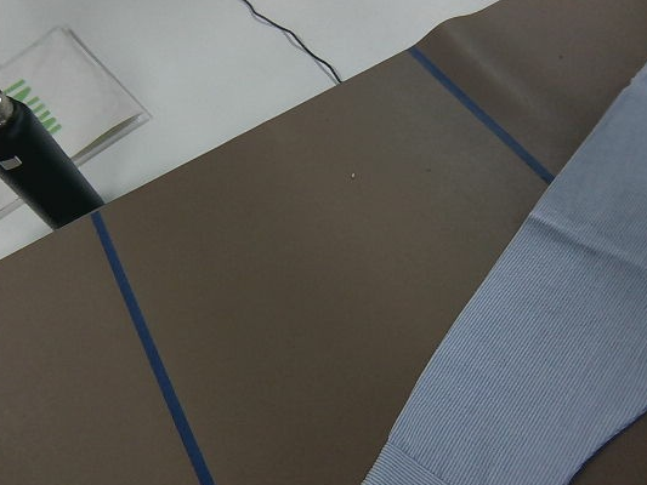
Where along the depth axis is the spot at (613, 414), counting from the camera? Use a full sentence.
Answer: Seen from the camera, the spot at (613, 414) lies at a depth of 42.9 centimetres.
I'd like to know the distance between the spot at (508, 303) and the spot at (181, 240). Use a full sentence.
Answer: The distance separating the spot at (508, 303) and the spot at (181, 240) is roughly 31.5 centimetres.
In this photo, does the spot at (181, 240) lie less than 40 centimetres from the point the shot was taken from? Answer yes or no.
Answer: No.
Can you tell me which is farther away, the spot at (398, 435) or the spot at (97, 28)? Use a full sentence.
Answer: Looking at the spot at (398, 435) and the spot at (97, 28), the one further back is the spot at (97, 28).
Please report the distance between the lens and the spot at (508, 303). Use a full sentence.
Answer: Along the camera's viewing axis, the spot at (508, 303) is 48.4 centimetres out.
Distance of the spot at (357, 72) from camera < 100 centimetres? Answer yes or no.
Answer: Yes.
